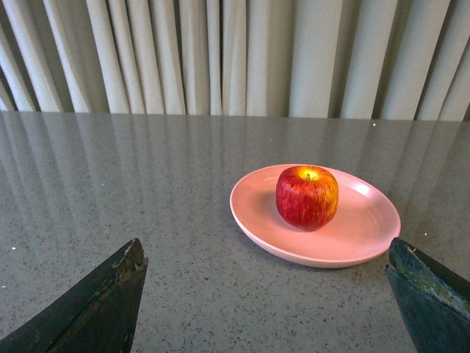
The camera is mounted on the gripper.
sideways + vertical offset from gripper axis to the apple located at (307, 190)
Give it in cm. Right: 6.6 cm, then down: 9.1 cm.
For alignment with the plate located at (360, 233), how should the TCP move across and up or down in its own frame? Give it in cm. Right: 13.5 cm, then down: 15.0 cm.
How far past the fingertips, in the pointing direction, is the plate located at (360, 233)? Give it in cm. 18.2 cm.
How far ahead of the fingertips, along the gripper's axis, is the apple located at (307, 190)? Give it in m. 0.179 m.
